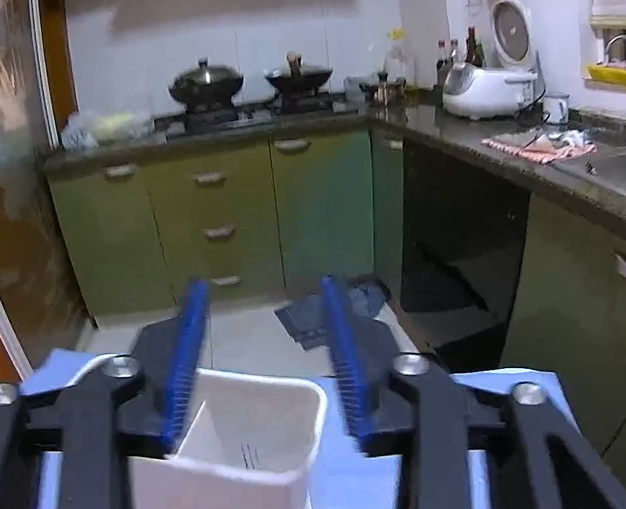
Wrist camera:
Quick one: depth of pixel (x=494, y=32) in feet? Round it. Return JSON.
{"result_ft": 4}
At what distance from the camera does pixel (x=395, y=111) appear in feet? Round it. Return JSON.
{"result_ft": 5}
Depth ordering question: pixel (x=490, y=32) in front of pixel (x=112, y=58) relative to the camera? Return JSON.
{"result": true}
Who's closer to the camera, pixel (x=294, y=124) or pixel (x=12, y=170)? Return JSON.
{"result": "pixel (x=12, y=170)"}
What is the distance between pixel (x=12, y=170) and pixel (x=395, y=111), measured point to point in feet? Round it. Return JSON.
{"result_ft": 5}
Please tell me the depth of pixel (x=89, y=7) as seen from the camera. Measure in feet. Round it. Return JSON.
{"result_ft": 5}
What's the length of the vector from pixel (x=294, y=124) to pixel (x=112, y=58) in feet? Round it. Return JSON.
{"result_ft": 3}
